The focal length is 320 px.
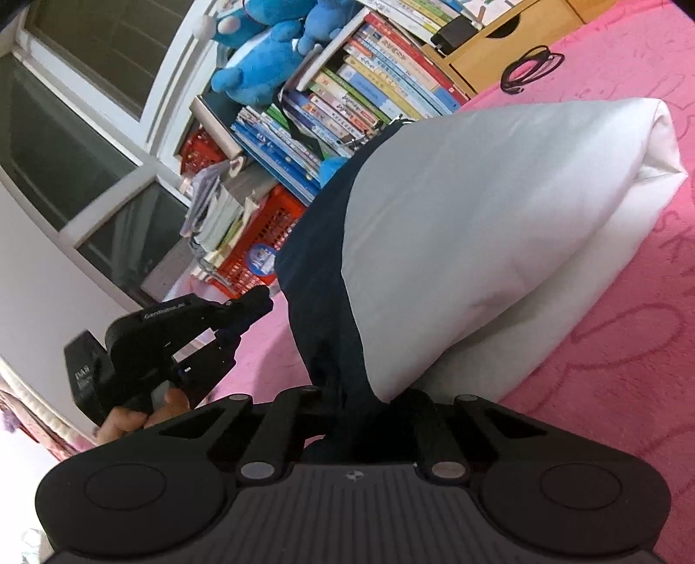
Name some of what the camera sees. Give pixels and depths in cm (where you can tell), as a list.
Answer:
- black cable (530, 70)
- wooden drawer box (521, 44): 31.1 cm
- pink blanket (630, 347): 7.9 cm

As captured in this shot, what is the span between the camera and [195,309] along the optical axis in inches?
8.66

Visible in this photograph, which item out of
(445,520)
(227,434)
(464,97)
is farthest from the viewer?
(464,97)

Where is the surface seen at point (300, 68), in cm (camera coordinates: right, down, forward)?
(-9.5, -39.2, 44.8)

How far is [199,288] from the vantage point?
75.7 centimetres

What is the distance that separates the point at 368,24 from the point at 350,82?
11.8 cm

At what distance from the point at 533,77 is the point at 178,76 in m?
0.782

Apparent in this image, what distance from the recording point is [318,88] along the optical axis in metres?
0.477

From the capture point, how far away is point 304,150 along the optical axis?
1.756ft

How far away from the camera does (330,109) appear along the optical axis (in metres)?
0.494

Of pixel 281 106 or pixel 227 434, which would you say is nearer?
pixel 227 434

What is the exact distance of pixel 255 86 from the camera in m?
0.468

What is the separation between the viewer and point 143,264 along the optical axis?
711mm

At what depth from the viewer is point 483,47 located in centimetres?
33.7

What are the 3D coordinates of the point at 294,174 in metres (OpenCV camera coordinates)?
(-0.113, -0.228, 0.563)

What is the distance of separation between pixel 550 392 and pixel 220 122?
0.627 meters

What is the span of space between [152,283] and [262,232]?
1.094 ft
